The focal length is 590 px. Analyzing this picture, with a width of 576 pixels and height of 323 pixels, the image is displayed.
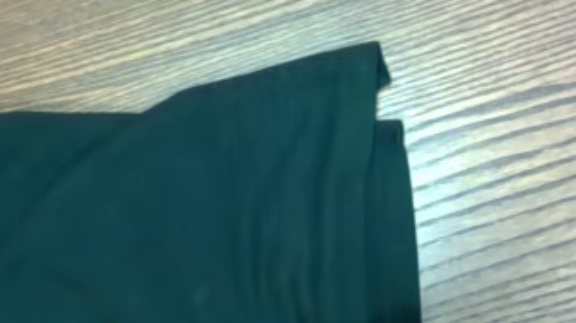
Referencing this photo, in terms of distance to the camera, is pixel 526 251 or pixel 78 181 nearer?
pixel 526 251

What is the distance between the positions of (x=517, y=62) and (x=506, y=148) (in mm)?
48

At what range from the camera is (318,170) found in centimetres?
33.2

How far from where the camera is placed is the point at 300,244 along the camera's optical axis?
1.071ft

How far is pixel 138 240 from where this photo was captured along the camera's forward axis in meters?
0.338

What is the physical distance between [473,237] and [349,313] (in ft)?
0.249

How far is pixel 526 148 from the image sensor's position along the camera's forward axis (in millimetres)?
323

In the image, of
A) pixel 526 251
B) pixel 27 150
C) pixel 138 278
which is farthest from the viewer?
pixel 27 150

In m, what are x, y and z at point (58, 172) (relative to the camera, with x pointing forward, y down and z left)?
(0.352, 0.007, 0.144)

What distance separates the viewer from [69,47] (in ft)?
1.209

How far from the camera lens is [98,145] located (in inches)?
13.87

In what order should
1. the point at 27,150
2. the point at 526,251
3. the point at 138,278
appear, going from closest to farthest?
1. the point at 526,251
2. the point at 138,278
3. the point at 27,150

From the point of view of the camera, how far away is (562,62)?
0.330 metres

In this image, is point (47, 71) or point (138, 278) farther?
point (47, 71)

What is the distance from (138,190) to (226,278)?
0.248ft

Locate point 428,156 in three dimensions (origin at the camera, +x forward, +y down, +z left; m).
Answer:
(0.329, -0.002, -0.074)

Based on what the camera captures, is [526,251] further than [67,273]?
No

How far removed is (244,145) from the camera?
34.1 centimetres

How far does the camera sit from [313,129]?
337mm

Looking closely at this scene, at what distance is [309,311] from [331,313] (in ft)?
0.038

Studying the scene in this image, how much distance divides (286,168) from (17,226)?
6.81 inches

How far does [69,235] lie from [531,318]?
26.0 centimetres

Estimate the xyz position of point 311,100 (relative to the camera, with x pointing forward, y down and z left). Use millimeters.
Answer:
(341, -35, -12)
